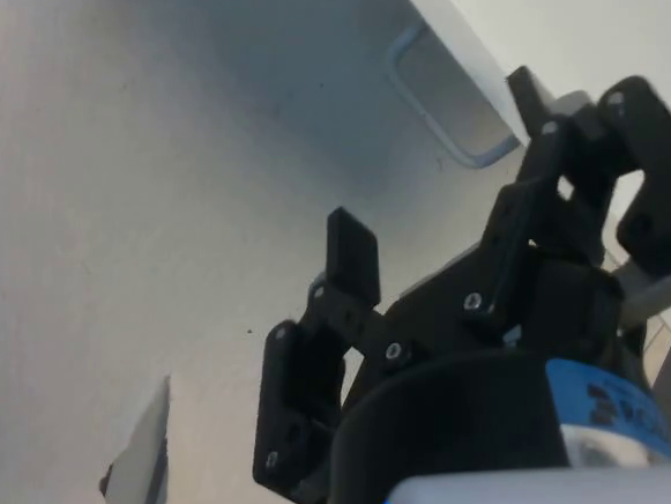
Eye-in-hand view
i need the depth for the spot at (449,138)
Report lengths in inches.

20.9 in

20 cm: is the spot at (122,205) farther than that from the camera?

yep

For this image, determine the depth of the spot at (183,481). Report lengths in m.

0.564 m

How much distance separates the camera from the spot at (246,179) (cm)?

50.6 cm

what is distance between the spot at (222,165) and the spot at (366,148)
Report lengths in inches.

4.2 in

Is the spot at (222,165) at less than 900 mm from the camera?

yep

